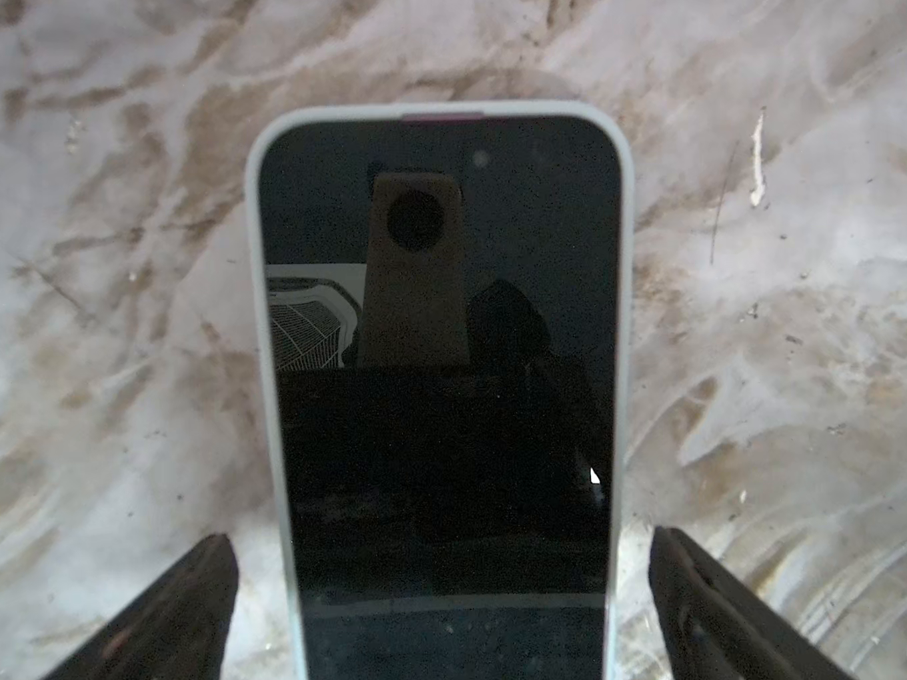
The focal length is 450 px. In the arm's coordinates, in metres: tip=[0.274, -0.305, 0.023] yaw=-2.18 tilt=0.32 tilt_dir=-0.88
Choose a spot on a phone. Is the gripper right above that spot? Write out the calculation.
Phone: pixel (442, 223)
Spot straight below the gripper: (438, 538)
Error right in the picture ≈ 0.001 m
Error up in the picture ≈ 0.067 m
Picture right, in the arm's axes = (cos(yaw), sin(yaw)) = (cos(-2.18), sin(-2.18)) = (-0.572, -0.820)
Picture up, in the arm's axes = (-sin(yaw), cos(yaw)) = (0.820, -0.572)
Move = error right · picture right + error up · picture up = 0.001 · (-0.572, -0.820) + 0.067 · (0.820, -0.572) = (0.054, -0.039) m
New position = tip + move = (0.274, -0.305) + (0.054, -0.039) = (0.328, -0.344) m
Length of the move = √(0.054² + (-0.039)²) = 0.067 m
Lined up (within 0.02 m)? 0.067 ≥ 0.02, so no
